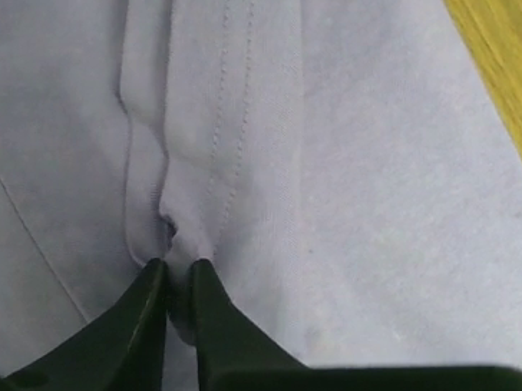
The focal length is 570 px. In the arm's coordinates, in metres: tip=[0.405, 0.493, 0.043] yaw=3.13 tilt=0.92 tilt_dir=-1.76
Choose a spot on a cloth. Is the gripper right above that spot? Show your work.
Cloth: at (32, 73)
Spot straight below the gripper: (176, 270)
Offset right in the picture ≈ -0.038 m
Offset up in the picture ≈ 0.053 m
Picture right, in the arm's axes = (cos(yaw), sin(yaw)) = (cos(3.13), sin(3.13)) = (-1.000, 0.012)
Picture up, in the arm's axes = (-sin(yaw), cos(yaw)) = (-0.012, -1.000)
Move = offset right · picture right + offset up · picture up = -0.038 · (-1.000, 0.012) + 0.053 · (-0.012, -1.000) = (0.037, -0.053) m
Target = tip + move = (0.405, 0.493) + (0.037, -0.053) = (0.442, 0.440) m
Distance to move = √(0.037² + (-0.053)²) = 0.065 m
Lined up (within 0.02 m)? 0.065 ≥ 0.02, so no
